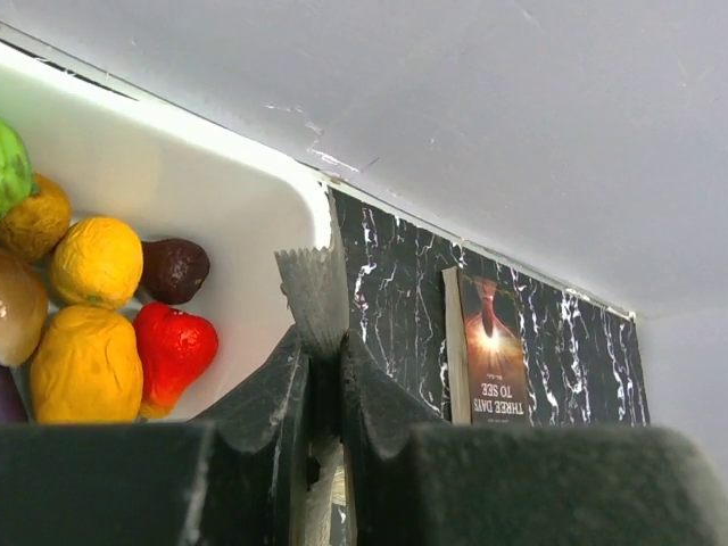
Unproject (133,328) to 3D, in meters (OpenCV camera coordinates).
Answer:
(-0.152, 0.036, 0.314)

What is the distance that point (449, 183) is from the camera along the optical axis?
56.7 cm

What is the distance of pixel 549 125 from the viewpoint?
18.53 inches

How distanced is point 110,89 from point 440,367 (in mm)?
424

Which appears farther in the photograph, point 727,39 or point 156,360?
point 727,39

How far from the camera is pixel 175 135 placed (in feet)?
0.83

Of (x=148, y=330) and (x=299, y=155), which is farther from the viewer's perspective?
(x=299, y=155)

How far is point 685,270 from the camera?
77.1 cm

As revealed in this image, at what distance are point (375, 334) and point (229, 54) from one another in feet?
0.96

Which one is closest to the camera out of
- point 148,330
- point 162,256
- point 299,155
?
point 148,330

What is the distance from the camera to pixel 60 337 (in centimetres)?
26.8

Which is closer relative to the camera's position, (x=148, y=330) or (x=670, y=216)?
(x=148, y=330)

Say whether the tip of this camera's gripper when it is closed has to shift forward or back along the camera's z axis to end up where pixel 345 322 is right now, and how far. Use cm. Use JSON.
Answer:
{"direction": "back", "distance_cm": 2.4}

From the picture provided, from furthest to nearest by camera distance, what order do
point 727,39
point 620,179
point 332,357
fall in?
point 620,179 → point 727,39 → point 332,357

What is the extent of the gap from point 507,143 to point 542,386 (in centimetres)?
35.4

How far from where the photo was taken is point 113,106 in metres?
0.23

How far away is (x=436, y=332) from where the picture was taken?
0.57 m

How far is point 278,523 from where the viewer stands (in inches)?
2.58

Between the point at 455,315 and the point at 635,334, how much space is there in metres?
0.54

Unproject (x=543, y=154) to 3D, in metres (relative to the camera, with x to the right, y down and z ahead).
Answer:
(0.181, -0.121, 0.511)

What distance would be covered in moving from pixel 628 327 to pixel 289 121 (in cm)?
76.3

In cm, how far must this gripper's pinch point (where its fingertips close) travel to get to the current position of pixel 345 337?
2.0

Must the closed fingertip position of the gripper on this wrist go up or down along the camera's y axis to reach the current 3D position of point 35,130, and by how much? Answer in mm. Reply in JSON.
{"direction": "up", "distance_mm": 93}

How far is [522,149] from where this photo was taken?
1.659 ft

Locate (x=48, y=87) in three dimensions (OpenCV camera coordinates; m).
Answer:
(-0.146, -0.086, 0.217)

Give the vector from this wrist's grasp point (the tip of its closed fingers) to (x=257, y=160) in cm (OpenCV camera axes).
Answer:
(-5.0, -8.5, 13.3)

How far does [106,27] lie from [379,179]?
0.982 feet
